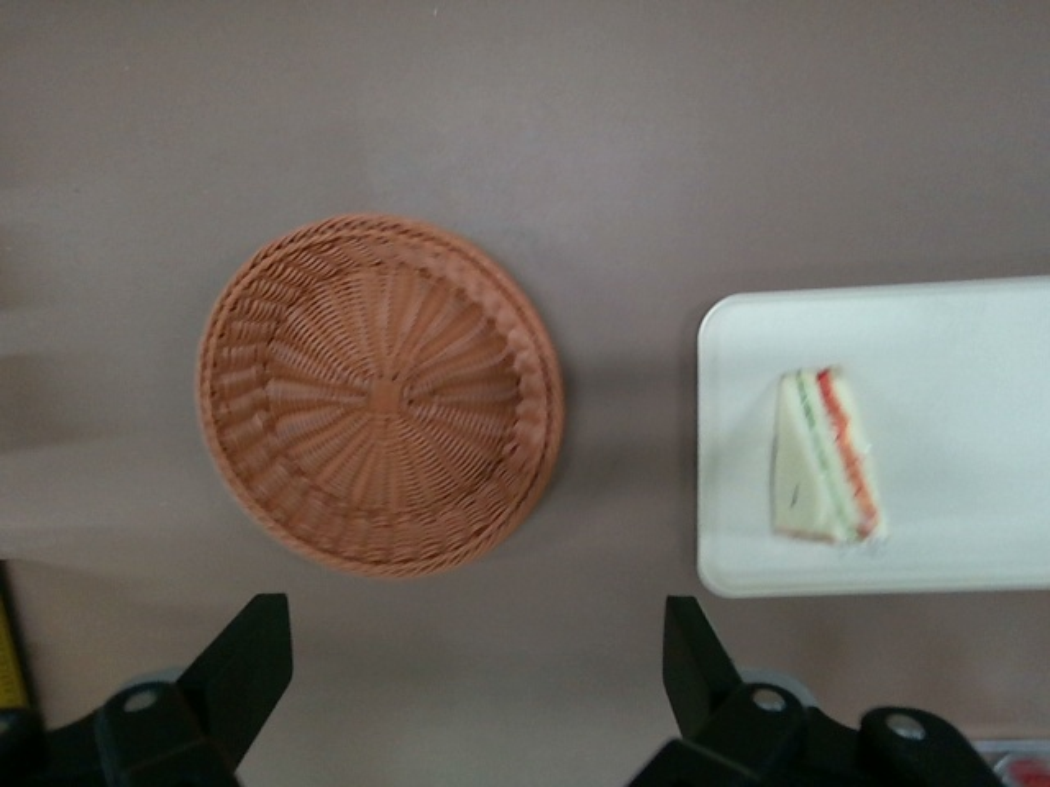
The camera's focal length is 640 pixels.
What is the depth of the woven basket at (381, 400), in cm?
50.0
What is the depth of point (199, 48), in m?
0.501
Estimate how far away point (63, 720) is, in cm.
65.0
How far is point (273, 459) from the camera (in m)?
0.549
